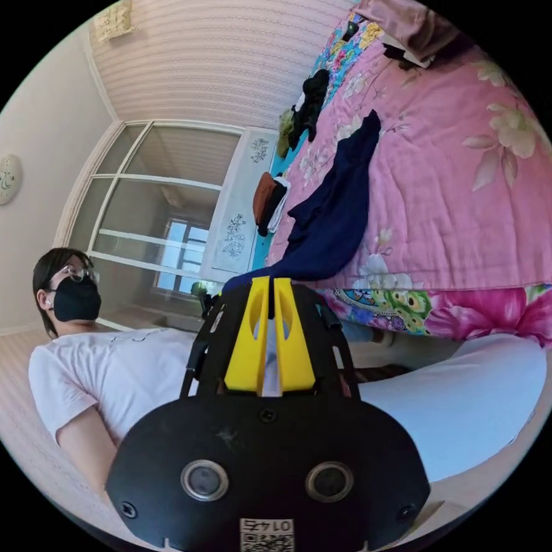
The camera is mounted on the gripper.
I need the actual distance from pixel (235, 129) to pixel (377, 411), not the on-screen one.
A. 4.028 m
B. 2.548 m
B
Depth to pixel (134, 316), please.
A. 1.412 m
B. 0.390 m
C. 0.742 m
A
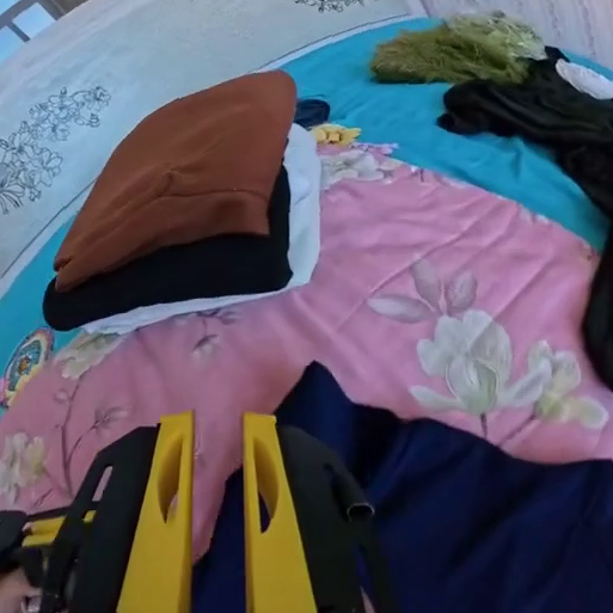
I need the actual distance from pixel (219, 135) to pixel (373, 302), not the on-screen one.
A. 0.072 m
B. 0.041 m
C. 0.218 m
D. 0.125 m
C
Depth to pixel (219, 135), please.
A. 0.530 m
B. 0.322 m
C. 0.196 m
B
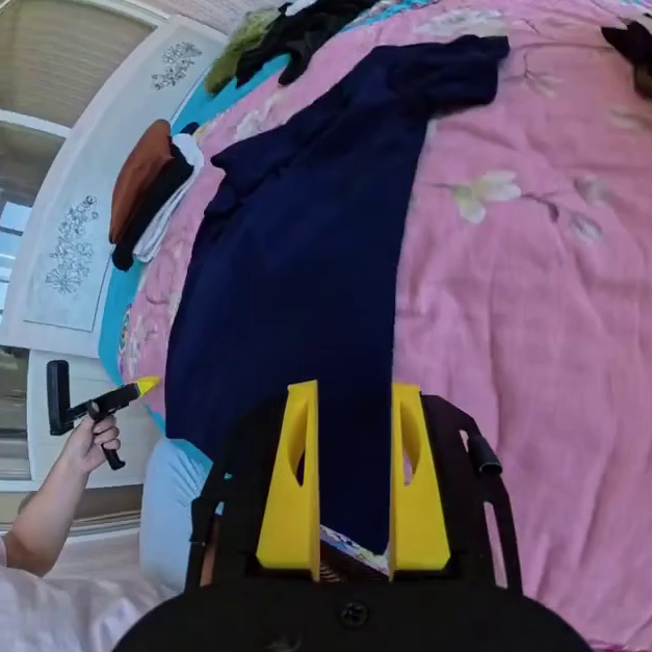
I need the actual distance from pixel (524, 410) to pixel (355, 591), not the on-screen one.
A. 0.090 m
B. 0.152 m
B
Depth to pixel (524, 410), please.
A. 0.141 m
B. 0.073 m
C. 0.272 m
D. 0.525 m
A
